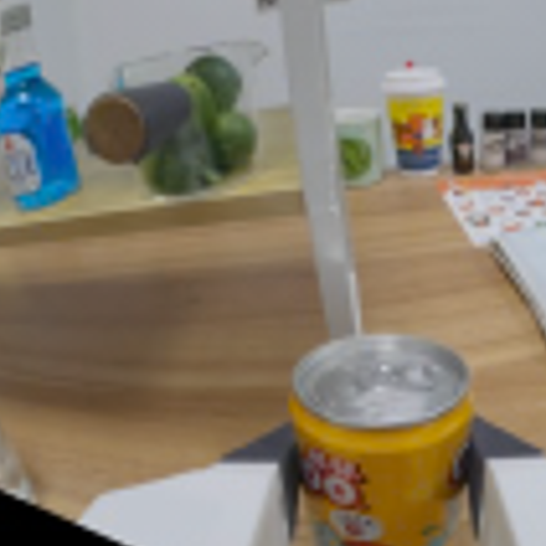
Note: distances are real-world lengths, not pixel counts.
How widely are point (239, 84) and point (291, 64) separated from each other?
38mm

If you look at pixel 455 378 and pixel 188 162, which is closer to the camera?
pixel 455 378

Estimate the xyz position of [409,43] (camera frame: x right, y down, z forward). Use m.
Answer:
(0.555, -0.975, 1.676)

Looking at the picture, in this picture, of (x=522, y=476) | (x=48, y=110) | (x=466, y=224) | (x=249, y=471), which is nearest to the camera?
(x=522, y=476)

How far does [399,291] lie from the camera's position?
0.368m

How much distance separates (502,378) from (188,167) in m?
0.227

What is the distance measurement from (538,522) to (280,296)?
339mm

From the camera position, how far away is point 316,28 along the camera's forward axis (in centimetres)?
12.7

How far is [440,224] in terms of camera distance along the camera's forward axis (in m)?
0.461

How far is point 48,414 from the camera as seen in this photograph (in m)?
0.303

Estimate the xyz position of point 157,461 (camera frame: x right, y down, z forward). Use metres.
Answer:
(-0.077, 0.118, 0.258)

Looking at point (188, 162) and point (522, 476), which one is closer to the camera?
point (522, 476)

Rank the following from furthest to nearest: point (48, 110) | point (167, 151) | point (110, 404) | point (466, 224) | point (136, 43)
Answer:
1. point (136, 43)
2. point (466, 224)
3. point (110, 404)
4. point (48, 110)
5. point (167, 151)

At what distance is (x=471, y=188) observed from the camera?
53.0 centimetres

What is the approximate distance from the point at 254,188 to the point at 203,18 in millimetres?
1916

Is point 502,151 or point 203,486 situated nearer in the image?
point 203,486

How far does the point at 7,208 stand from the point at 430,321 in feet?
0.967

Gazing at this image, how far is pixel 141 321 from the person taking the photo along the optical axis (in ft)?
1.311

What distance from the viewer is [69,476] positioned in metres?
0.249

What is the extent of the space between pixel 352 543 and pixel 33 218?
0.593 ft

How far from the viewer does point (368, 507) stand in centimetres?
10.1

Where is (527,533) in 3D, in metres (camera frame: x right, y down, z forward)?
(0.041, 0.049, 0.060)

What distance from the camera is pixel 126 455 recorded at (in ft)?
0.865
